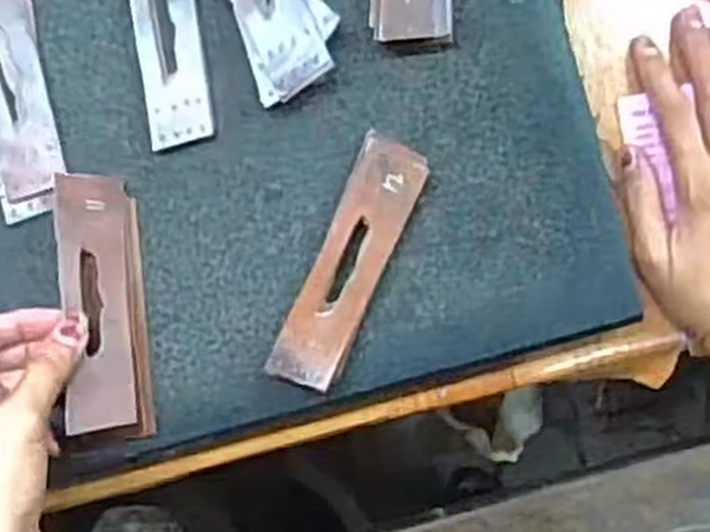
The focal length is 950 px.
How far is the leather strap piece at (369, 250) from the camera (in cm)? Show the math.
Edge pixels: (404, 144), (298, 386)
Physical span ≈ 13.2 cm
Span in the image = √((404 - 298)² + (386 - 144)²) = 264 px
Distance = focal length × physical span / span in the image = 950 × 13.2 / 264 = 47.5 cm
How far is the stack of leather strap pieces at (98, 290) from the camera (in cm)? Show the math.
Edge pixels: (96, 175), (110, 434)
Physical span ≈ 12.8 cm
Span in the image = √((110 - 96)² + (434 - 175)²) = 259 px
Distance = focal length × physical span / span in the image = 950 × 12.8 / 259 = 46.9 cm
